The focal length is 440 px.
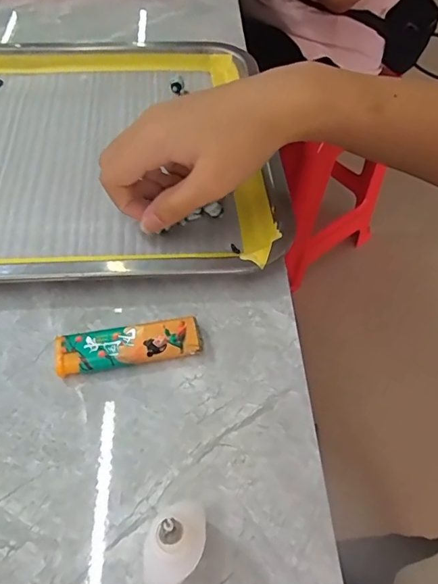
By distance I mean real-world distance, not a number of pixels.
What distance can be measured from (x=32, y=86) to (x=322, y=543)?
0.403 m

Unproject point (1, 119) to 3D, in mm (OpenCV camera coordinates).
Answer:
(-179, -142, 354)

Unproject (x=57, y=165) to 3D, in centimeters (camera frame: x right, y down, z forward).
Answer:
(-12.3, -9.6, 33.0)

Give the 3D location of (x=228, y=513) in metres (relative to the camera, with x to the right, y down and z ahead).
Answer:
(0.004, 0.102, 0.207)

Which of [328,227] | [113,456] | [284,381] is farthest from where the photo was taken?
[328,227]

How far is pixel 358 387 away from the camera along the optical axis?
1.206 meters

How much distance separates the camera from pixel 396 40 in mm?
817

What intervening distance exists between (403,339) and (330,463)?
0.384 meters

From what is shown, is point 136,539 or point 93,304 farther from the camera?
point 93,304

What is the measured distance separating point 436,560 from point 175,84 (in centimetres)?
42.8

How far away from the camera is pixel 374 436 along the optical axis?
1.205 metres

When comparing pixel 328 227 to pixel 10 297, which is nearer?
pixel 10 297

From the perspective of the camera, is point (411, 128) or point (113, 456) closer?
point (113, 456)

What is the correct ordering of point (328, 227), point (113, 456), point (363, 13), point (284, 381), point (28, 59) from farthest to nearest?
point (328, 227), point (363, 13), point (28, 59), point (284, 381), point (113, 456)

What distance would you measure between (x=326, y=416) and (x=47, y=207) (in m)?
1.086

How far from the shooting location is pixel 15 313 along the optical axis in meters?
0.257

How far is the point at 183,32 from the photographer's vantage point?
458mm

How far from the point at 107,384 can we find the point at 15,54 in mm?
328

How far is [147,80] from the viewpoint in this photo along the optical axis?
0.393 metres

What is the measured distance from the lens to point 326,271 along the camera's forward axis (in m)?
1.143

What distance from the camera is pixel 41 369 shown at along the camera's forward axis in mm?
239

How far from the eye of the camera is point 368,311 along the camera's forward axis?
1.151m

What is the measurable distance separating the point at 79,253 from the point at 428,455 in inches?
46.29
